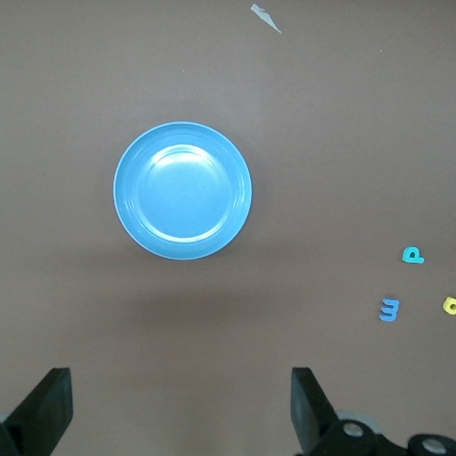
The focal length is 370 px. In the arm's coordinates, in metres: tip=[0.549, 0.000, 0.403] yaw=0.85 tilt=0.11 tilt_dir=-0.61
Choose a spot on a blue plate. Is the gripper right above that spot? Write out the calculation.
Blue plate: pixel (182, 185)
Going straight down, the gripper lands at: (195, 223)
Error right in the image ≈ -0.017 m
Error up in the image ≈ 0.057 m
Image right, in the arm's axes = (cos(yaw), sin(yaw)) = (cos(0.85), sin(0.85)) = (0.660, 0.751)
Image up, in the arm's axes = (-sin(yaw), cos(yaw)) = (-0.751, 0.660)
Move = error right · image right + error up · image up = -0.017 · (0.660, 0.751) + 0.057 · (-0.751, 0.660) = (-0.054, 0.025) m
New position = tip + move = (0.549, 0.000) + (-0.054, 0.025) = (0.495, 0.025) m
Distance to move = √((-0.054)² + 0.025²) = 0.060 m
Lined up (within 0.02 m)? 0.060 ≥ 0.02, so no
